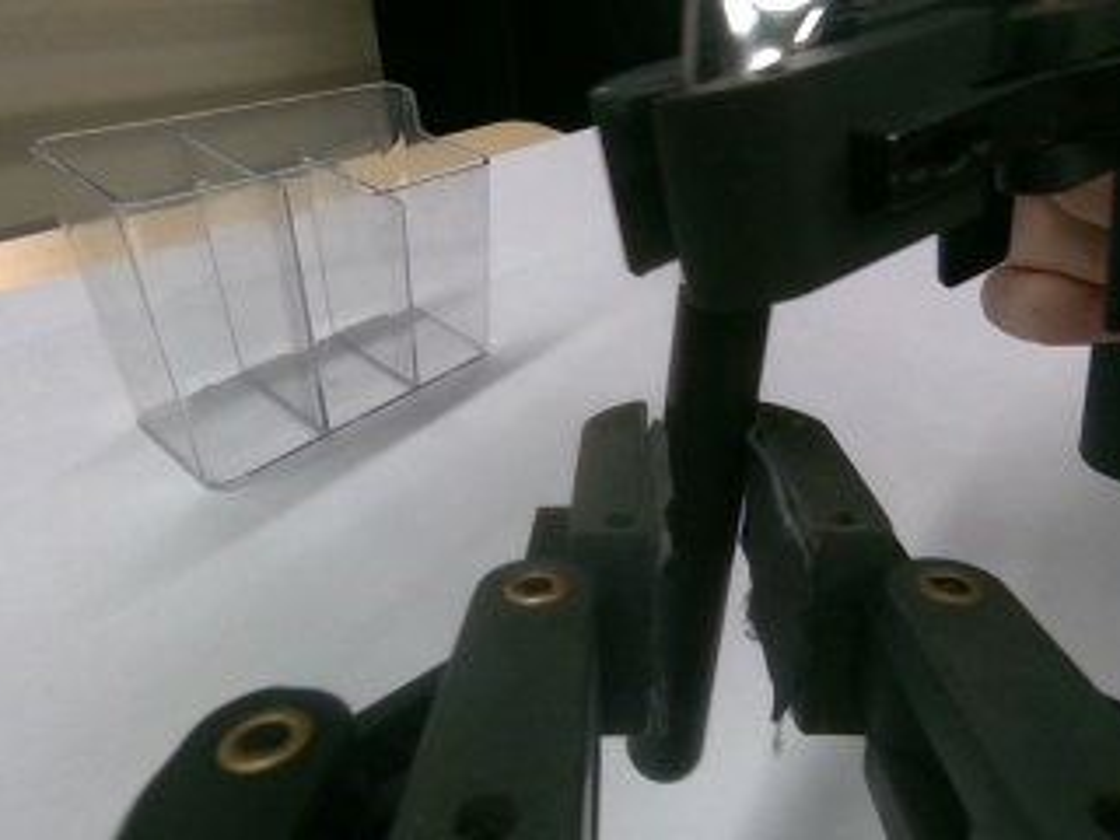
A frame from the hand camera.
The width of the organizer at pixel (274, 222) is 13.2 cm.
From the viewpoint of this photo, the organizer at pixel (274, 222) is 22.3 cm away.
